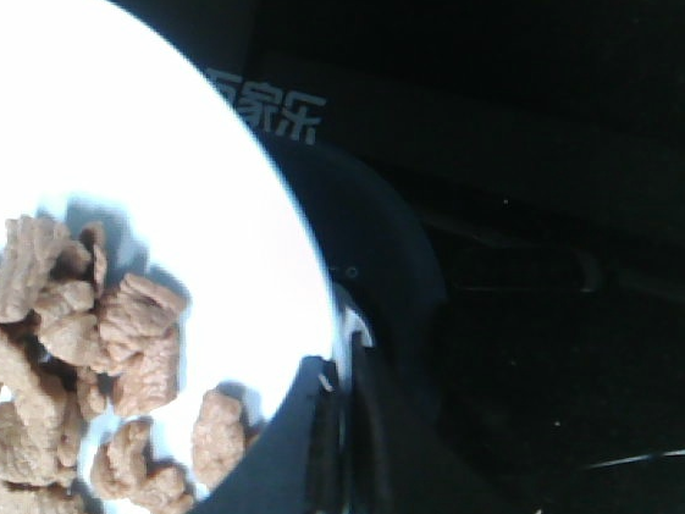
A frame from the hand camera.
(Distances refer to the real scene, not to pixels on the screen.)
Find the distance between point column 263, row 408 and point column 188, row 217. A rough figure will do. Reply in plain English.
Best guess: 0.05 m.

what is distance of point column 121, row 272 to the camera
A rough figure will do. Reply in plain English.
Point column 121, row 272 sits about 0.15 m away.

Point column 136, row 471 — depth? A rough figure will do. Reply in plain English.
Close to 0.15 m.

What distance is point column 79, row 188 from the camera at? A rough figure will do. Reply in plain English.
Looks like 0.15 m.

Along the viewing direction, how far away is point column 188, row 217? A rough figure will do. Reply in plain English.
It's about 0.14 m away.

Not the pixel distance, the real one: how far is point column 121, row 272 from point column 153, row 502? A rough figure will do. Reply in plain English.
roughly 0.06 m

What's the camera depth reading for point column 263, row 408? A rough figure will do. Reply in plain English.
Around 0.14 m.

